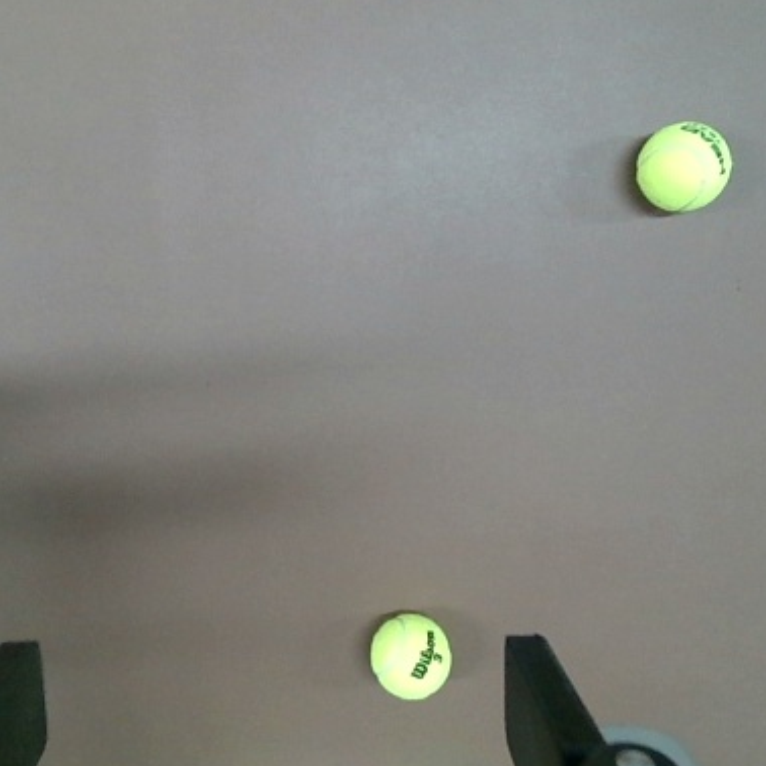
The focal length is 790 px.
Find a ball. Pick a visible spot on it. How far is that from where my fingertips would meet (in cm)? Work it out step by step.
Where the fingertips would meet: at (275, 649), depth ≈ 16.4 cm
Ball: at (683, 159), depth ≈ 57.1 cm
Ahead = object depth − fingertip depth = 57.1 − 16.4 = 40.7 cm
Right of the fingertips ≈ 27.2 cm
Down from the fingertips ≈ -21.0 cm
Total distance = √(ahead² + right² + down²) = √(40.7² + 27.2² + (-21.0)²) = 53.3 cm
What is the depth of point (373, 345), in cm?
65.6
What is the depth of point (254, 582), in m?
0.694
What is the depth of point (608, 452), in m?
0.667
